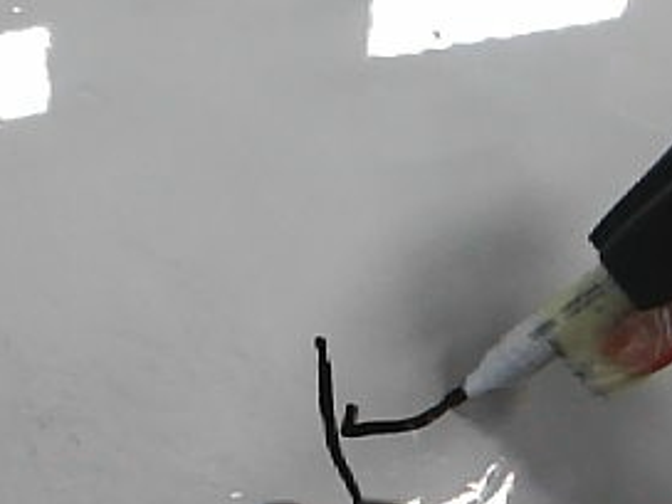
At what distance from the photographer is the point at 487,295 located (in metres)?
0.389

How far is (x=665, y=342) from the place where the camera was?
36.1 cm

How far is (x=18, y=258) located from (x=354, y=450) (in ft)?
0.346

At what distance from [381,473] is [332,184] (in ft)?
0.290

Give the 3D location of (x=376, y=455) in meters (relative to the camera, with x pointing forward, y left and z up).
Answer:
(0.339, -0.011, -0.057)

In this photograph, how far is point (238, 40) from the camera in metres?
0.369

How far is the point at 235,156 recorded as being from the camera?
0.350 m

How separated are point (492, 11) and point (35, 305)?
23.2cm

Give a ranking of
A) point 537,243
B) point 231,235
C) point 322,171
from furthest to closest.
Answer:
point 537,243 → point 322,171 → point 231,235

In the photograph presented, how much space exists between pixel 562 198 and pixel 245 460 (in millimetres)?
176

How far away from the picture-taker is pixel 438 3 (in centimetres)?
43.7

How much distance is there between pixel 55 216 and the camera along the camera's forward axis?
12.11 inches

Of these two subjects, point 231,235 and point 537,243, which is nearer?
point 231,235

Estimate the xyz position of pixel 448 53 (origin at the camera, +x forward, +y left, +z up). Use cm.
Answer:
(42.9, -4.0, 7.0)

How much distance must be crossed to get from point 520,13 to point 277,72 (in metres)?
0.132

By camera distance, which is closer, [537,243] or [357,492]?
[357,492]

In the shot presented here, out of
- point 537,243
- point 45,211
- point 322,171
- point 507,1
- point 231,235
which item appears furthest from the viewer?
point 507,1

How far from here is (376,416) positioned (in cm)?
34.5

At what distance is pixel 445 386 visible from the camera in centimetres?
36.4

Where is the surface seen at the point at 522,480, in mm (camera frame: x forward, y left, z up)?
(369, -56, -69)

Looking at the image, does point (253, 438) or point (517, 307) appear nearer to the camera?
point (253, 438)

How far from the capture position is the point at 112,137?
0.327 m

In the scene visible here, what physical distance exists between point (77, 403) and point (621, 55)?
0.295m
